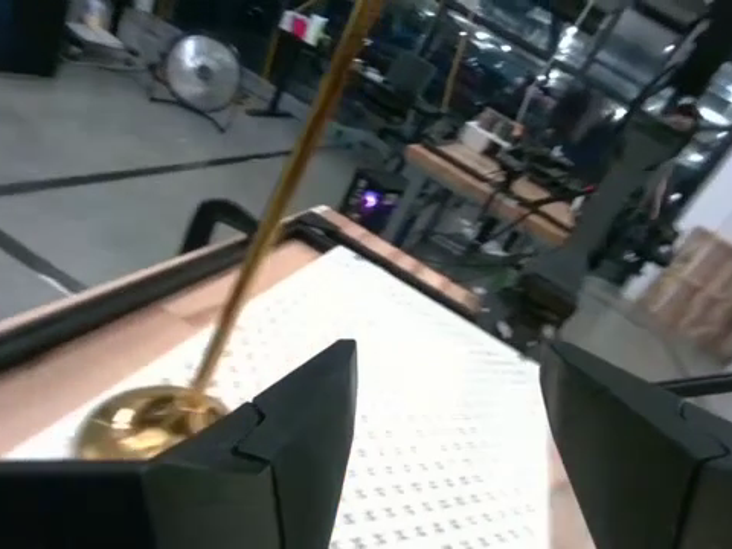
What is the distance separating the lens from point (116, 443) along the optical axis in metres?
0.19

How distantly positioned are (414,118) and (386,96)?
33.7 centimetres

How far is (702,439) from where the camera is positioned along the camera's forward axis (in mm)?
59

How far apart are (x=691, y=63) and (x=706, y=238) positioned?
5206 mm

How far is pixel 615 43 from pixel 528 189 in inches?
90.20

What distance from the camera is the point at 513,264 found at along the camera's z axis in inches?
114.75

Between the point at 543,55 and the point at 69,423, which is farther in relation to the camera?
the point at 543,55

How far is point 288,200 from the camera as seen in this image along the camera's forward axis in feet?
0.53

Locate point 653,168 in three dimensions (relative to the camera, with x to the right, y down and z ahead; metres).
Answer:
(0.345, -0.127, 0.563)

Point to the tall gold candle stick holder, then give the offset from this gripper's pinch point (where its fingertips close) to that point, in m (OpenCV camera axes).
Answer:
[244,290], offset (-0.061, -0.015, 0.066)

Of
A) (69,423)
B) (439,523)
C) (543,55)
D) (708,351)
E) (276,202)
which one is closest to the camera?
(276,202)

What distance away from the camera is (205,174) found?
307.2cm

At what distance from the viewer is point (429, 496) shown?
252mm

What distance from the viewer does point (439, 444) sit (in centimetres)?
29.0

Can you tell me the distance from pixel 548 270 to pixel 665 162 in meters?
0.20

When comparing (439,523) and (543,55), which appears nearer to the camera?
(439,523)

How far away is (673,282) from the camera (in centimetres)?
487.4

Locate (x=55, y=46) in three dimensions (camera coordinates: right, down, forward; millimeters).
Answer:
(-1871, -1383, 3146)
